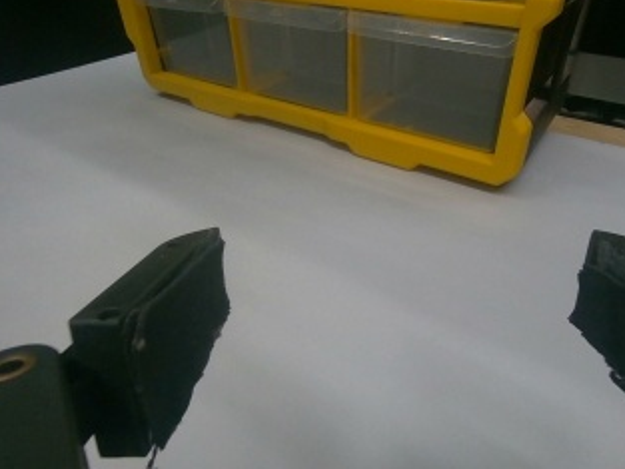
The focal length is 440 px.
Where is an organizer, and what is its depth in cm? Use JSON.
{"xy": [420, 74], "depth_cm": 29.8}
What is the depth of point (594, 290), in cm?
8.3
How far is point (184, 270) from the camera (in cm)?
7.9
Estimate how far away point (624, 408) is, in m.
0.17
